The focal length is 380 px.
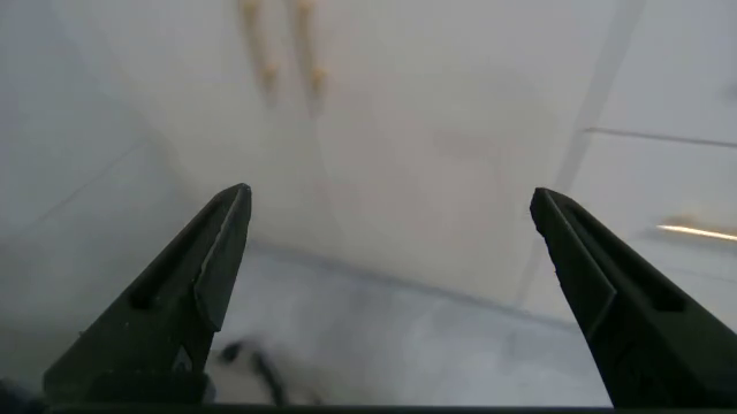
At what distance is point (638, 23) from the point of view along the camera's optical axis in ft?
1.248

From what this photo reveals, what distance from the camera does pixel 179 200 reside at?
0.999 m

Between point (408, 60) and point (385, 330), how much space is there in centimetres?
59.5

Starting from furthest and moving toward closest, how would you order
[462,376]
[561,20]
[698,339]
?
[462,376] → [561,20] → [698,339]

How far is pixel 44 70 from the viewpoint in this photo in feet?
2.145

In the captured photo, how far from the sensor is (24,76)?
2.069ft

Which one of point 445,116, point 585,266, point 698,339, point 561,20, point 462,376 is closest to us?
point 698,339

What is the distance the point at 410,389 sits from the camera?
2.517ft

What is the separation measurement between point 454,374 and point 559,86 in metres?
0.591

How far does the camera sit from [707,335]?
74 mm

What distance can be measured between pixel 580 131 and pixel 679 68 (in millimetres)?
117

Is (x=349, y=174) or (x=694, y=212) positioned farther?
(x=349, y=174)

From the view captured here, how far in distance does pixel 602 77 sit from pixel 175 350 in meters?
0.503

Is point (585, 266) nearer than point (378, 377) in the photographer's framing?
Yes

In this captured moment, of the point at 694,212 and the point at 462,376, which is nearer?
the point at 694,212

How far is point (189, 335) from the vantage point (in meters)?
0.087

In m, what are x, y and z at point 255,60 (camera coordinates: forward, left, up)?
(0.599, 0.179, 0.231)

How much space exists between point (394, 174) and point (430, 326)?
1.265 ft

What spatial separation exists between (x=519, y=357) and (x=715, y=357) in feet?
2.663

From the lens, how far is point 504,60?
463 mm

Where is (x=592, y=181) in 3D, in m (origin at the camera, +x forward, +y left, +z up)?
(0.536, -0.322, 0.034)

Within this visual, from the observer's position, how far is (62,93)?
2.255 ft

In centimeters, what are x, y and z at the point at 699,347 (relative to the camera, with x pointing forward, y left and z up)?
(7.2, -6.4, -2.8)
